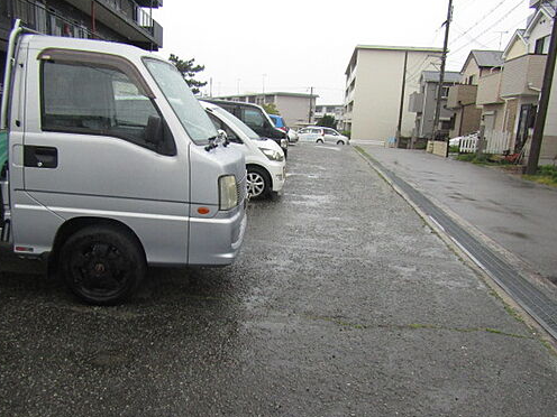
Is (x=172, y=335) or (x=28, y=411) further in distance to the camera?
(x=172, y=335)

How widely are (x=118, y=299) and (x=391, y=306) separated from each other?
8.14 feet

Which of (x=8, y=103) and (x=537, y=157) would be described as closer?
(x=8, y=103)

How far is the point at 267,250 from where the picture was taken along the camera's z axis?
19.5ft

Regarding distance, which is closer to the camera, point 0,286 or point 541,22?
point 0,286

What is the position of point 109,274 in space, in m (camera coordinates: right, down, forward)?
(-1.42, 0.55, 3.85)

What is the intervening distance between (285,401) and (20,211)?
261 cm

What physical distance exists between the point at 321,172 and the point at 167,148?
38.4 ft

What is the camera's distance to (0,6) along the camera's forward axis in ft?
47.6

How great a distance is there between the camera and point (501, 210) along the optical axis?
9976 millimetres

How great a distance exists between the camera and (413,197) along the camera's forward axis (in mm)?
10901

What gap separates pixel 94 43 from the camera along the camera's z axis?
3.70 metres

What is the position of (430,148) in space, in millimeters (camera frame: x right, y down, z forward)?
(10317, -4066, 31782)

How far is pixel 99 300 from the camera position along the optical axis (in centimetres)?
386

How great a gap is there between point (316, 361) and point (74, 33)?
20.6m

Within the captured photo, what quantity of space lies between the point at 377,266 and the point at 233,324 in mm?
2395

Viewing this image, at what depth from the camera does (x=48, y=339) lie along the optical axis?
131 inches

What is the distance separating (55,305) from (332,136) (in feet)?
137

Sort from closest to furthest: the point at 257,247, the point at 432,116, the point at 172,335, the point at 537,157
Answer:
the point at 172,335 → the point at 257,247 → the point at 537,157 → the point at 432,116

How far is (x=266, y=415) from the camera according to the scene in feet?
8.74

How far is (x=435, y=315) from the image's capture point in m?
4.24

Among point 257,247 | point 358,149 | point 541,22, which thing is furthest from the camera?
point 358,149

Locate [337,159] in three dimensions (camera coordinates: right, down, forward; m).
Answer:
(2.59, -2.15, 20.51)
